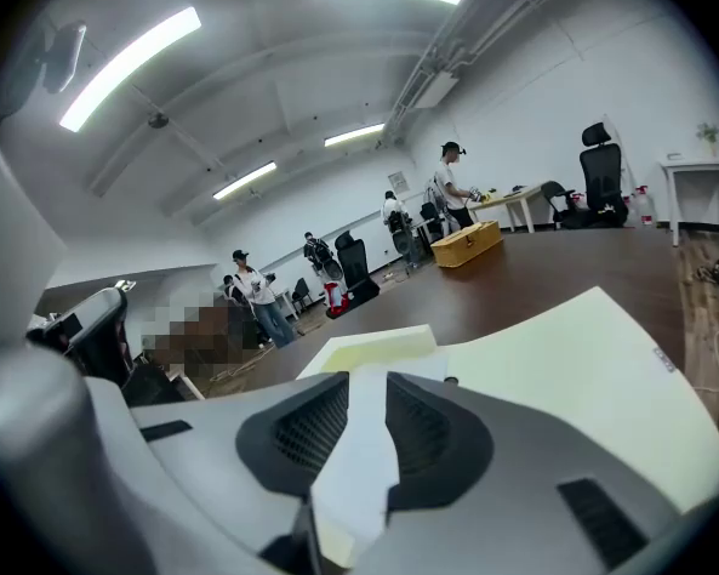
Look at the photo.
**Question:** What's the distance to the spot at pixel column 421, row 248 from the camera position?
A) 2.17 m
B) 4.24 m
**Answer:** B

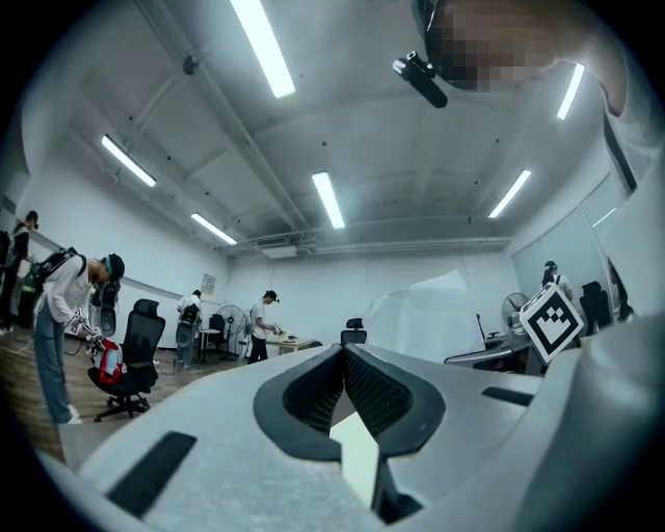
**Question:** What's the distance to the spot at pixel column 322, row 340 from the camera position?
A) 3.48 m
B) 0.76 m
C) 1.62 m
**Answer:** A

